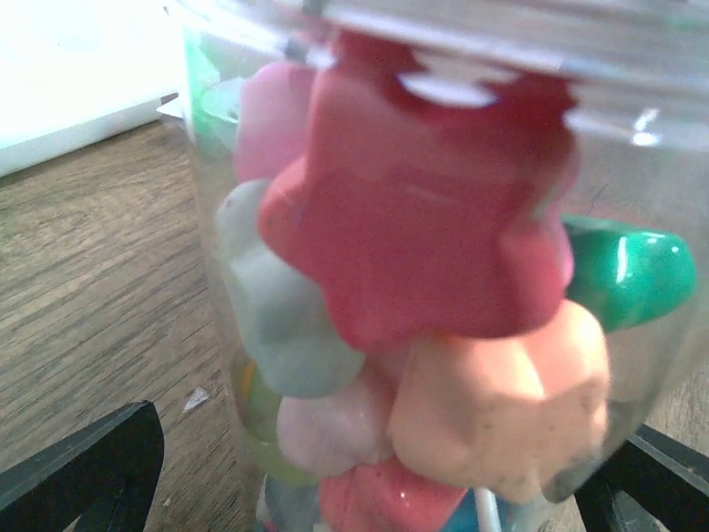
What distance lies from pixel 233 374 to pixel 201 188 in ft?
0.342

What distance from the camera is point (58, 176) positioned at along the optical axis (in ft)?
0.652

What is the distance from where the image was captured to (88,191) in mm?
193

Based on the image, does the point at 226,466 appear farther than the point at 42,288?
No

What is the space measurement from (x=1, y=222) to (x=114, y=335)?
0.275ft

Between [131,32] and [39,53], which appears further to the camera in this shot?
[39,53]

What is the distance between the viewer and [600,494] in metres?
0.082

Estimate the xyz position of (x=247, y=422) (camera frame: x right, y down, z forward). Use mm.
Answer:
(-29, 39, 112)

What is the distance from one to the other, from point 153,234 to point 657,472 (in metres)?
0.175

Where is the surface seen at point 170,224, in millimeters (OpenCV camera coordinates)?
(-79, -19, 181)

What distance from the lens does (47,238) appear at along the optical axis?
166 millimetres

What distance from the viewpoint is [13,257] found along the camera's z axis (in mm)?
156

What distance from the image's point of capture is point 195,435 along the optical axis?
113 millimetres

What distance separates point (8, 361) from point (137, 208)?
83 millimetres

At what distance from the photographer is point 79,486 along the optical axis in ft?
0.229

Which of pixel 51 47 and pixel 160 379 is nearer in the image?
pixel 160 379

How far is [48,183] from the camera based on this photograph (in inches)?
7.63
